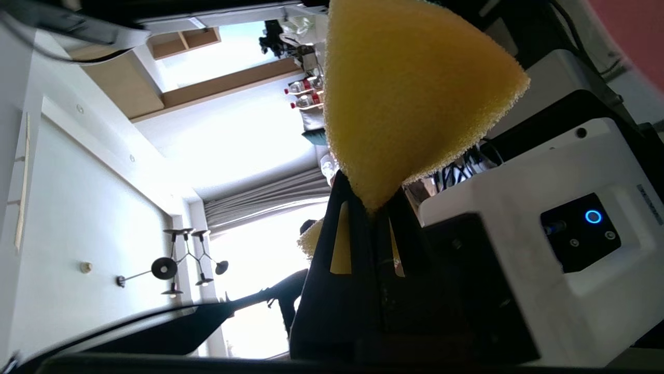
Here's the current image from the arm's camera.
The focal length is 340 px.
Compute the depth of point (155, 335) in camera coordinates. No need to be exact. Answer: 161 mm
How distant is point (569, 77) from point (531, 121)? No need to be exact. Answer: 62 mm
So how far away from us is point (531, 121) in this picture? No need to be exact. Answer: 396 mm
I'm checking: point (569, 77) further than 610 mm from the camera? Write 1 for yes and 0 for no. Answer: 0
